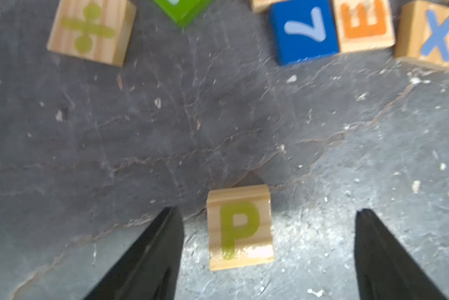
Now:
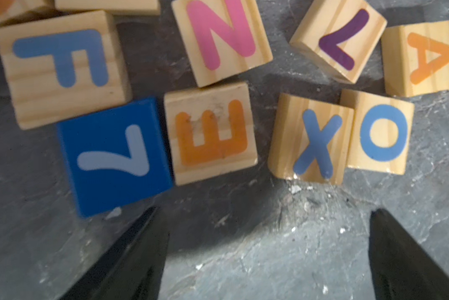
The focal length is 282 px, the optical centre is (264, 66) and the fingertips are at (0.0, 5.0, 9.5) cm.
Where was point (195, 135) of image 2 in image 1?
[352, 19]
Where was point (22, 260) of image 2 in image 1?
[239, 100]
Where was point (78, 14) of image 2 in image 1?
out of view
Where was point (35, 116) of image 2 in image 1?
out of view
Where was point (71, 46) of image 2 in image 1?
out of view
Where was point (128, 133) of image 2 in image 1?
[312, 12]
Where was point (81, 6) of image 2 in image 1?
out of view
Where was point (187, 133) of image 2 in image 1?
[347, 17]
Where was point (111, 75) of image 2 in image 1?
out of view
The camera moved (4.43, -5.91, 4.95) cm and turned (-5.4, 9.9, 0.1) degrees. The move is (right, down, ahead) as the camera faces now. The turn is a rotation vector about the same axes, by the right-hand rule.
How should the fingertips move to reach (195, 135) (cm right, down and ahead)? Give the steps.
Match in image 1: (352, 19)
Lens distortion: small
Corrected for the turn = (352, 19) rotated by (5.4, -9.9, -0.1) degrees = (302, -7)
Disparity in y = -7 - 135 = -142 px
Pixels from centre = -7 - 66 = -73 px
Depth = (focal length * move down - pixels from centre * move ahead) / disparity = (282 * (-5.91) - (-73) * 4.95) / (-142) = (-1666.62 - (-361.35)) / (-142) = -1305.27 / (-142) = 9.2 cm
Right of the camera: about -2.3 cm
Down from the camera: about 2.1 cm
Offset = (right, down, depth) - fingertips = (-2.3, 2.1, 9.2) - (0.0, 5.0, 9.5) = (-2.3, -2.9, -0.3) cm
Between the fingers? no
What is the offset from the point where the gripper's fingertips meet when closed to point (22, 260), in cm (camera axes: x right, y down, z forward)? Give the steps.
Match in image 1: (239, 100)
Lens distortion: small
Corrected for the turn = (239, 100) rotated by (5.4, -9.9, -0.1) degrees = (189, 74)
Disparity in y = 74 - 260 = -186 px
Pixels from centre = 74 - 66 = 8 px
Depth = (focal length * move down - pixels from centre * move ahead) / disparity = (282 * (-5.91) - 8 * 4.95) / (-186) = (-1666.62 - 39.6) / (-186) = -1706.22 / (-186) = 9.2 cm
Right of the camera: about -8.0 cm
Down from the camera: about 5.9 cm
Offset = (right, down, depth) - fingertips = (-8.0, 5.9, 9.2) - (0.0, 5.0, 9.5) = (-8.0, 0.9, -0.3) cm
Between the fingers? no
